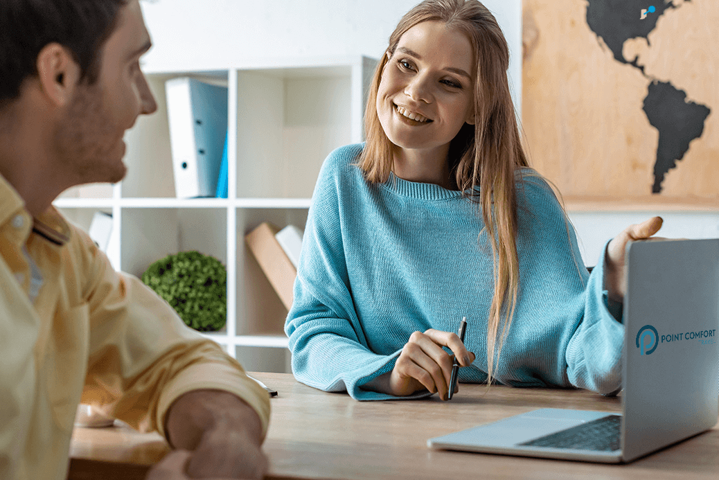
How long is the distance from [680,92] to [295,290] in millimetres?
1478

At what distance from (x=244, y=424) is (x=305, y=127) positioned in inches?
79.9

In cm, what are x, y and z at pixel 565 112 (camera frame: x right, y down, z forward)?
(62, -38, 265)

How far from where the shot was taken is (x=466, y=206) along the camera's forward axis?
5.49 feet

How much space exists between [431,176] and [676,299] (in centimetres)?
75

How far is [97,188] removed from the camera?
3092 mm

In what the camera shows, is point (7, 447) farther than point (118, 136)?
No

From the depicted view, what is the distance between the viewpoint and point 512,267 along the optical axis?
1.61m

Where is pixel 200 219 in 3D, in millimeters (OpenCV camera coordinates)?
(-551, -72, 3010)

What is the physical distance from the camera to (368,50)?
2816 millimetres

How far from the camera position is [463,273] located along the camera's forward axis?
1638mm

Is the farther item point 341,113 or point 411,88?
point 341,113

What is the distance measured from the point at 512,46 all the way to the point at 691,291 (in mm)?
1749

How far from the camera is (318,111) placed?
113 inches

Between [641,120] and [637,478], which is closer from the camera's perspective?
[637,478]

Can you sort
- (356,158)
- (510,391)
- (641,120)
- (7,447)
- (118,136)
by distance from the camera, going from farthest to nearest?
1. (641,120)
2. (356,158)
3. (510,391)
4. (118,136)
5. (7,447)

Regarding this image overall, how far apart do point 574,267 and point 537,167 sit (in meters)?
1.11

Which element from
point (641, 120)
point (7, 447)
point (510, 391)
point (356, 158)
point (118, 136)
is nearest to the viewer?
point (7, 447)

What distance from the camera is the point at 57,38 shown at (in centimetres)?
84

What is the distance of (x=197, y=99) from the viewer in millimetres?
2682

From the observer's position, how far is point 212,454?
2.87ft

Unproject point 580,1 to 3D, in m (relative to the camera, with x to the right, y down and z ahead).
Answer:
(0.66, -0.71, 2.63)

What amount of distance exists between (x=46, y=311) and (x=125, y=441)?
21 centimetres
